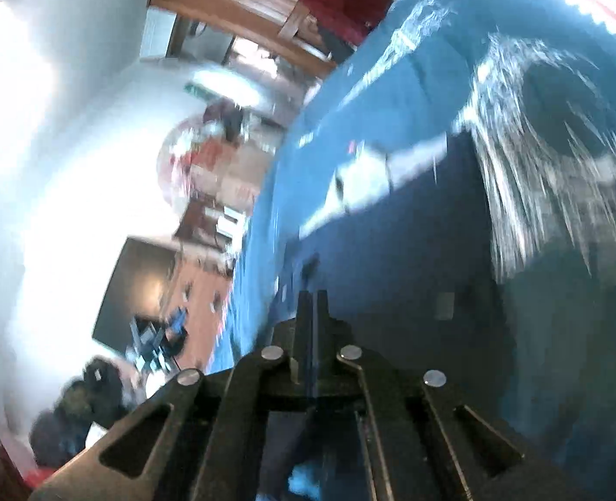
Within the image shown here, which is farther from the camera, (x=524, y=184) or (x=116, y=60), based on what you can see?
(x=116, y=60)

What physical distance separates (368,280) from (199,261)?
1.605m

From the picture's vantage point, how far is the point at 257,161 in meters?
1.983

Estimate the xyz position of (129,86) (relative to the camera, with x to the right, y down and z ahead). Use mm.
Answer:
(-1968, -1743, 1991)

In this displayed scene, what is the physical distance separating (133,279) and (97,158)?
3.957ft

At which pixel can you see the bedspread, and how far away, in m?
[359, 101], 0.647 m

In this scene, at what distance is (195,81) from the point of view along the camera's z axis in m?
2.213

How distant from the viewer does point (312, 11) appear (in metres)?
1.006

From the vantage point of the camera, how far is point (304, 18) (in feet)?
4.435

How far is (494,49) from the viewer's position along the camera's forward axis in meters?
0.222

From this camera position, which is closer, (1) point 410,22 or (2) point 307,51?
(1) point 410,22

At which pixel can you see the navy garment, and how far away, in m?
[423,271], 0.271 m

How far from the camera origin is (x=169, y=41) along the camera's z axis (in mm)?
1983

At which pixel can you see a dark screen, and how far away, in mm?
(138,288), 1572 mm

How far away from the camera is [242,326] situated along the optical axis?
2.470 ft

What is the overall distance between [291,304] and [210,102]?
2.539 m

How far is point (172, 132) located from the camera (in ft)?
6.686

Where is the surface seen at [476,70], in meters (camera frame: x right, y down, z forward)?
(0.245, -0.257, 0.261)

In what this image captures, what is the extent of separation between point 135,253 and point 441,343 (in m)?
1.996

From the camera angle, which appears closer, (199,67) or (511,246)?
(511,246)
